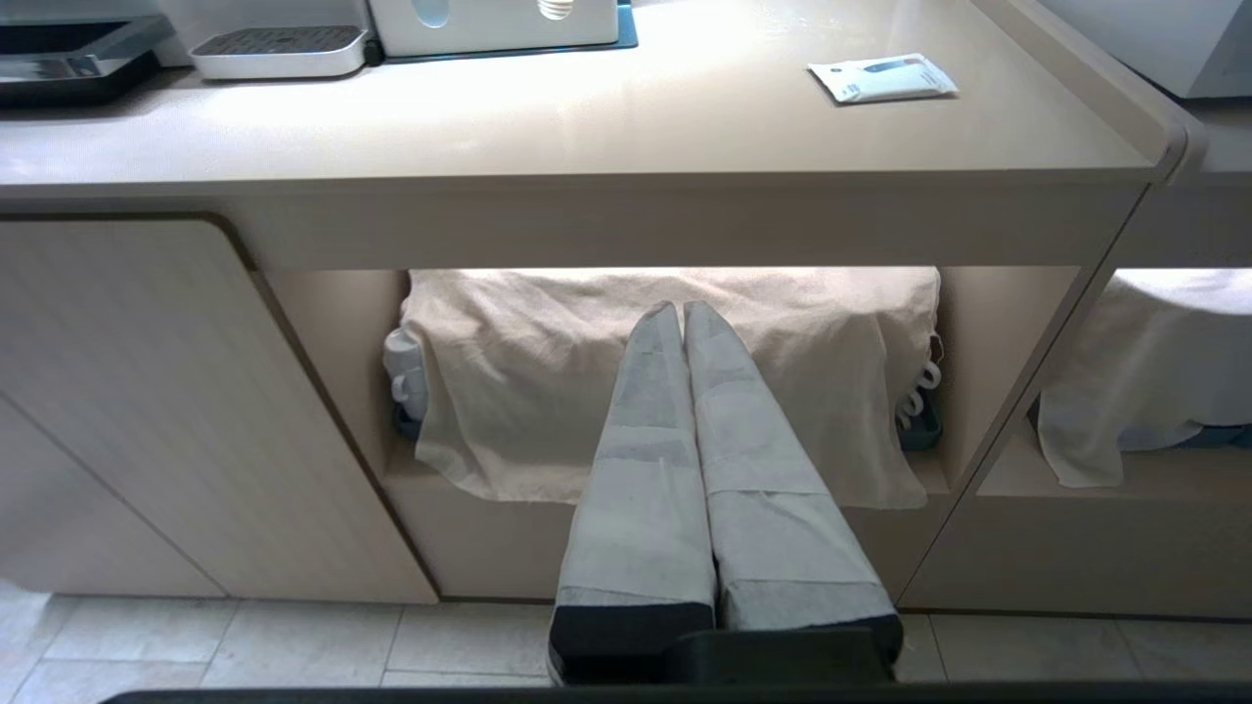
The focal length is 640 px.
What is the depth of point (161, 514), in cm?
99.4
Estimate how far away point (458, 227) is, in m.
0.585
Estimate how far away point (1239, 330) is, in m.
0.769
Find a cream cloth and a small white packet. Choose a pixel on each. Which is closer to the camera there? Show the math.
Cream cloth: at (548, 390), depth ≈ 89.9 cm
Small white packet: at (882, 78), depth ≈ 64.5 cm
Comparison: 64.5 < 89.9
Answer: small white packet
